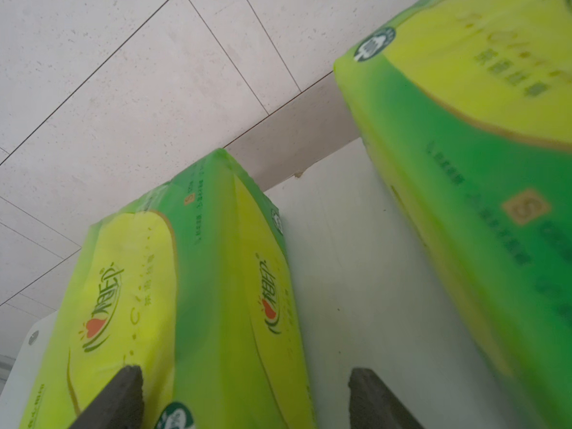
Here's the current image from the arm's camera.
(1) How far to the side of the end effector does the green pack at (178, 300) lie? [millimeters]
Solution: 23 mm left, approximately.
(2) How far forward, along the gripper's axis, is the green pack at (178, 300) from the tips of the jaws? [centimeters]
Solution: Roughly 2.2 cm ahead of the tips.
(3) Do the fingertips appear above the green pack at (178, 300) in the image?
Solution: No.
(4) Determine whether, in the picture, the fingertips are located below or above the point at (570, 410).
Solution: In the picture, the fingertips are above the point at (570, 410).
